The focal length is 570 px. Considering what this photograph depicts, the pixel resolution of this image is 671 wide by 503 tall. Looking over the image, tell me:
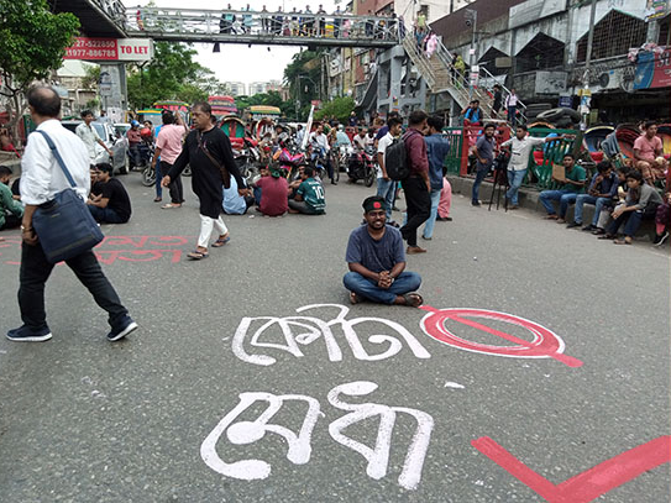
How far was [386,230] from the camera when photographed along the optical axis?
5.20 metres

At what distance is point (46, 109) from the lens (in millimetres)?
3704

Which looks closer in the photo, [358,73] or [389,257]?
[389,257]

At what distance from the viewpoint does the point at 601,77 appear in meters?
20.2

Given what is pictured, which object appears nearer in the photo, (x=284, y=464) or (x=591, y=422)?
(x=284, y=464)

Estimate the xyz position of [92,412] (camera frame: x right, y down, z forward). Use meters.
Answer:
(-1.35, 0.89, 3.13)

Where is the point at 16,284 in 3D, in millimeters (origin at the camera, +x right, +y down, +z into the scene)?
(-3171, 332, 5613)

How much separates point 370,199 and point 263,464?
2.89 metres

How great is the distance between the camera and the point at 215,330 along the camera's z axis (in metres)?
4.40

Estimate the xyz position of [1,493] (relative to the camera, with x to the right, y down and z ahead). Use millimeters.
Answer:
(-1439, 1045, 2433)

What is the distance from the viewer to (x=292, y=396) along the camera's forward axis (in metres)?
3.36

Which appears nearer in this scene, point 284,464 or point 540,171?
point 284,464

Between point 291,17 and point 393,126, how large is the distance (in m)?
22.6

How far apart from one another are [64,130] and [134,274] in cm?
255

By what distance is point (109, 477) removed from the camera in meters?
2.56

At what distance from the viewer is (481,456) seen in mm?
2813

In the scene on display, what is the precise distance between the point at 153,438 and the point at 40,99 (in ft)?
7.65

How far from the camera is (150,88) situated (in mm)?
41935

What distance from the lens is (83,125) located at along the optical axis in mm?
11830

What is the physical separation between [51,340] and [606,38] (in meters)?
22.6

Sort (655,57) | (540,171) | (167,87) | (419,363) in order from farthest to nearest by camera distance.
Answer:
(167,87) > (655,57) > (540,171) > (419,363)

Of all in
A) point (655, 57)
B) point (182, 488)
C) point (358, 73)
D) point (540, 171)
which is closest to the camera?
point (182, 488)

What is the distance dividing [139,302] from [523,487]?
3.68 m
